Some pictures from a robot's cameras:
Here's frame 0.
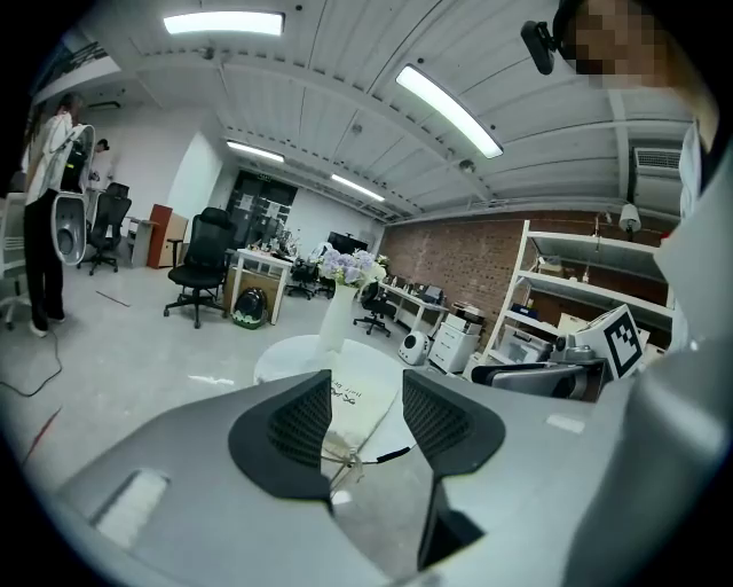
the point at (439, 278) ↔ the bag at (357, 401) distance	3.07 meters
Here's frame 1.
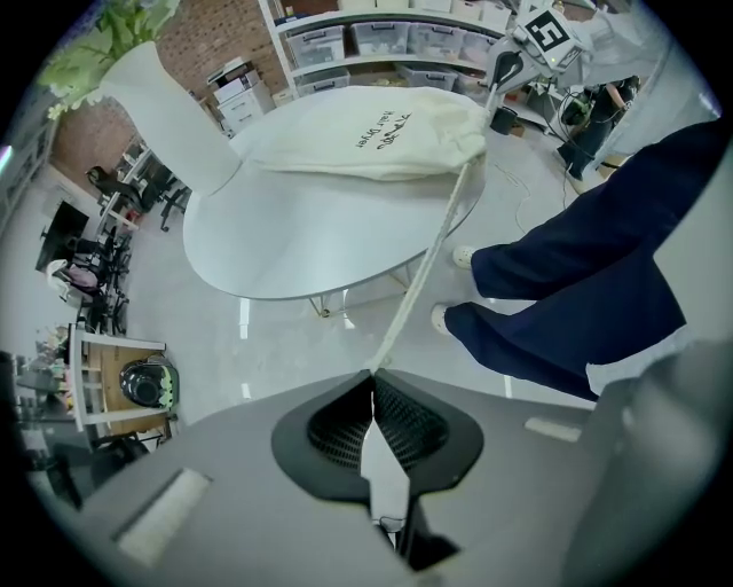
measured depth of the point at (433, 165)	0.14 meters
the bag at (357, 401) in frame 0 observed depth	0.36 meters
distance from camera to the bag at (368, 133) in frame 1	0.18 meters
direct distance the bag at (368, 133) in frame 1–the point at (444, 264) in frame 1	0.74 meters
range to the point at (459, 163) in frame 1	0.13 meters
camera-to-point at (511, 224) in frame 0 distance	2.06 meters
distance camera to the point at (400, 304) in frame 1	0.78 meters
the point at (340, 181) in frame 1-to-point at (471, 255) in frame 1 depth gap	0.59 meters
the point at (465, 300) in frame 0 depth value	2.51 meters
